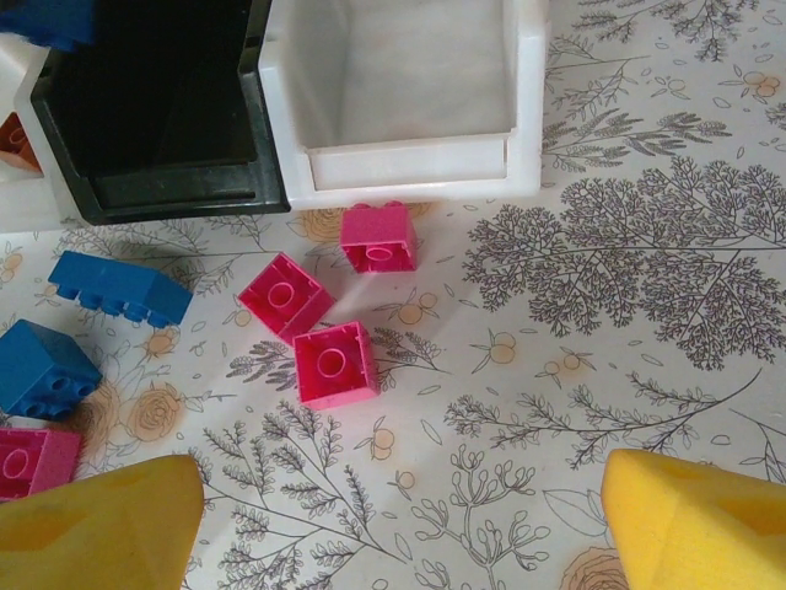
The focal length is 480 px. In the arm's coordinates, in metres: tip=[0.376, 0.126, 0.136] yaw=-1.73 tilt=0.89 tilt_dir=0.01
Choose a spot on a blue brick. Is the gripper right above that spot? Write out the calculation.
Blue brick: pixel (47, 375)
Spot straight below the gripper: (459, 499)
Offset right in the image ≈ -0.191 m
Offset up in the image ≈ 0.058 m
Image right, in the arm's axes = (cos(yaw), sin(yaw)) = (cos(-1.73), sin(-1.73)) = (-0.159, -0.987)
Image up, in the arm's axes = (-sin(yaw), cos(yaw)) = (0.987, -0.159)
Move = offset right × image right + offset up × image up = -0.191 × (-0.159, -0.987) + 0.058 × (0.987, -0.159) = (0.088, 0.179) m
New position = tip + move = (0.376, 0.126) + (0.088, 0.179) = (0.464, 0.305) m
Distance to move = √(0.088² + 0.179²) = 0.199 m
Lined up (within 0.02 m)? 0.199 ≥ 0.02, so no
